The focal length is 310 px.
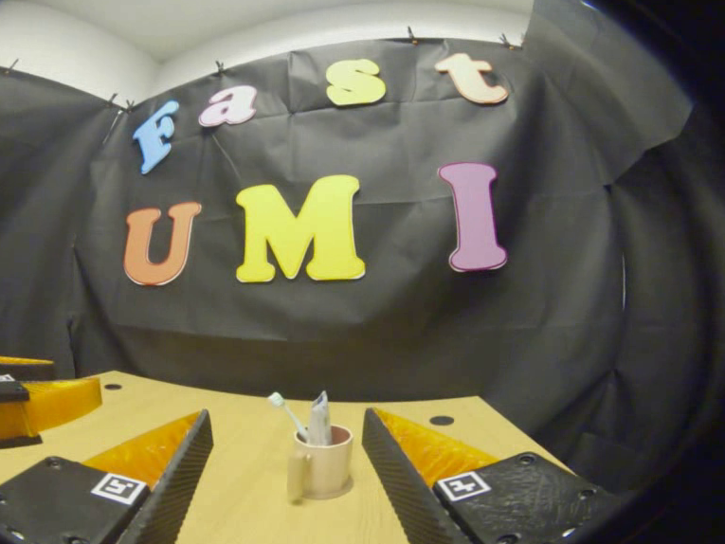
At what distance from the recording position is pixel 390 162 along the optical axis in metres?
0.80

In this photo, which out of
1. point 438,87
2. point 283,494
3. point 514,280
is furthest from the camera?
point 438,87

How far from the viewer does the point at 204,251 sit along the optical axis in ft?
2.70

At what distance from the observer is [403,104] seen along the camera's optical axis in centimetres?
82.9

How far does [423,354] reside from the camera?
2.374 ft

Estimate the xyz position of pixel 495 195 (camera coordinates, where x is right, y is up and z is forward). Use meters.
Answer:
(0.349, 0.215, 0.702)

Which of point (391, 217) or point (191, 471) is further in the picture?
point (391, 217)

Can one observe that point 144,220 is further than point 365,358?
Yes

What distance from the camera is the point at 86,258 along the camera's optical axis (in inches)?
31.86

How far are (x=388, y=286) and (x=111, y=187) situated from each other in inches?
46.86

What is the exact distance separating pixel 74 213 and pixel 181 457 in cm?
140.0

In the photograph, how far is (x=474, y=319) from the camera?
0.70m

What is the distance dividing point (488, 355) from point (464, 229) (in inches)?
13.87

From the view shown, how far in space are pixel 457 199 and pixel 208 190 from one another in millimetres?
766

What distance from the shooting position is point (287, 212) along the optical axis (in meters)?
0.82

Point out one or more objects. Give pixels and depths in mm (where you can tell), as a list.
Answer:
- toothbrush (283, 410)
- cup (325, 469): 299 mm
- counter (268, 535)

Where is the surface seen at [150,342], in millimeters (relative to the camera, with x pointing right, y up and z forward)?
(-652, -257, 755)

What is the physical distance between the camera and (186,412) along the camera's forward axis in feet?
1.76
